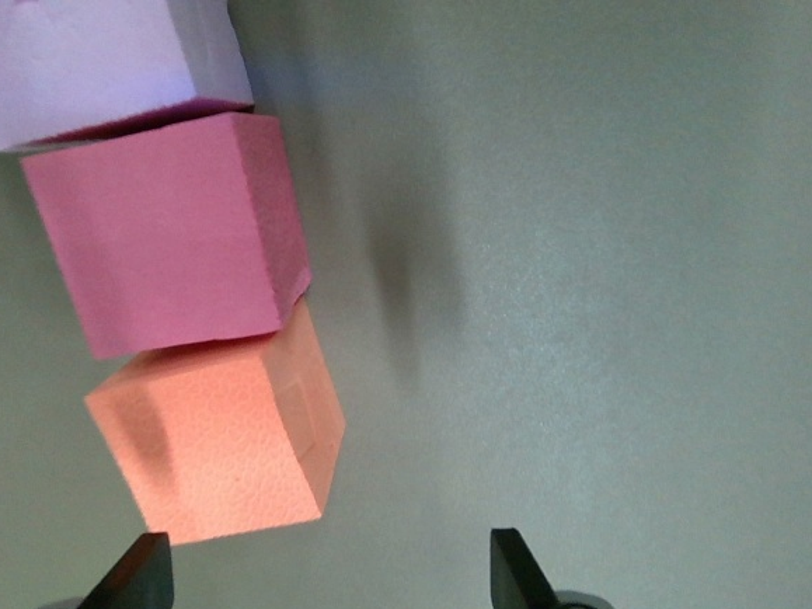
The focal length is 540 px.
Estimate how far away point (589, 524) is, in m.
0.24
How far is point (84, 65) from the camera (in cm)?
13.2
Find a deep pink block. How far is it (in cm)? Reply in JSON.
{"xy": [161, 232], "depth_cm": 14.5}
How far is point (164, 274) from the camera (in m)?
0.15
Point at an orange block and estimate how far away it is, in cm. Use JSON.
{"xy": [223, 444], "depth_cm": 16.2}
